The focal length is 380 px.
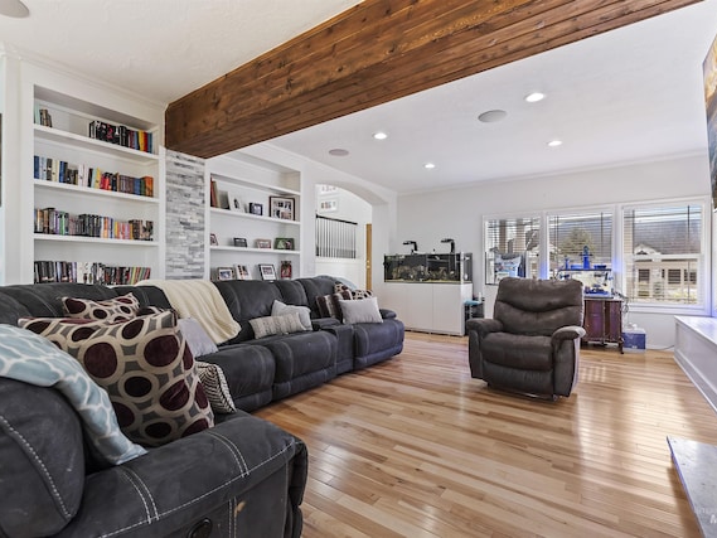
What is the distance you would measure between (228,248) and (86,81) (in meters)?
1.97

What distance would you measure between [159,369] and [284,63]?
2374 mm

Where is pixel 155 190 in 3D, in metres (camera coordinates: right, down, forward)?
(-1.98, -0.76, 3.64)

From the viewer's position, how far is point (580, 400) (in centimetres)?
296

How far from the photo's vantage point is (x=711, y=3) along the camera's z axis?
2130 mm

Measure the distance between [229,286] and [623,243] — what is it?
206 inches

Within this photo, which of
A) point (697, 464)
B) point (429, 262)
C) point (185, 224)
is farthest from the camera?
point (429, 262)

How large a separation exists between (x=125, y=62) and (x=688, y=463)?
427 cm

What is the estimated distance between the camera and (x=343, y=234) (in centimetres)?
853

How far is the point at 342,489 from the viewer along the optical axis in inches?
68.5

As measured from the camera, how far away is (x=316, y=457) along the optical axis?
202 centimetres

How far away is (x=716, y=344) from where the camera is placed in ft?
9.43

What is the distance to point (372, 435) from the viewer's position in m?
2.29

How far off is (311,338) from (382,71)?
2043mm

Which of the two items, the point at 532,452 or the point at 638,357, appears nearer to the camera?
the point at 532,452

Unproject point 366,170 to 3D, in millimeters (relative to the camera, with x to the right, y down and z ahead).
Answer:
(112, -1494, 5726)

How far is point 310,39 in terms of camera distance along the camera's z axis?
2.50m

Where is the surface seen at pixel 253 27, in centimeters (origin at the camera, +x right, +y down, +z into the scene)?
(-68, -157, 243)

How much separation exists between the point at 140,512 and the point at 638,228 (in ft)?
20.5

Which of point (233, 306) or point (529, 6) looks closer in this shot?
point (529, 6)

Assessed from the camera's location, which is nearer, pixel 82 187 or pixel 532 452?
pixel 532 452

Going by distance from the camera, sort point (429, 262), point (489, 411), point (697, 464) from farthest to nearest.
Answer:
point (429, 262) → point (489, 411) → point (697, 464)

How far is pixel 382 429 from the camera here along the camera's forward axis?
239 cm
